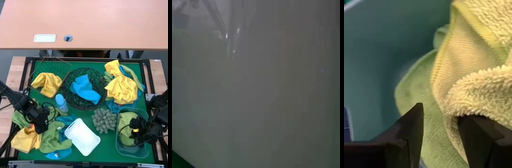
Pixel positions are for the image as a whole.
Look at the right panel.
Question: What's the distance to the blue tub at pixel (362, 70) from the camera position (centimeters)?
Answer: 16.8 cm

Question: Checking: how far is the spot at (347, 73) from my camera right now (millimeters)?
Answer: 155 mm

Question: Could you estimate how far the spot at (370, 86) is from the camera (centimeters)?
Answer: 18.3 cm

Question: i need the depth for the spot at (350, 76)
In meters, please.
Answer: 0.159 m

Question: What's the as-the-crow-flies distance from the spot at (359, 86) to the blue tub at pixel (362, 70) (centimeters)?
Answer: 1.8 cm

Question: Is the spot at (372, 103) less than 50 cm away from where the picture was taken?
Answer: yes

